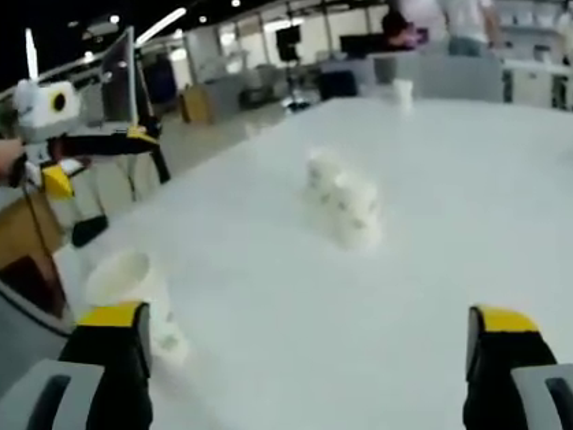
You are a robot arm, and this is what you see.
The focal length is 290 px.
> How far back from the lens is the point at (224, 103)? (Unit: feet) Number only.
16.1
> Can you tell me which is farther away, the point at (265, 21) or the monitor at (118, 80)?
point at (265, 21)
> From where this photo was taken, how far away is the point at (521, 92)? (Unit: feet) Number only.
5.8
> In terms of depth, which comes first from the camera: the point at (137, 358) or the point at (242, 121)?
point at (137, 358)
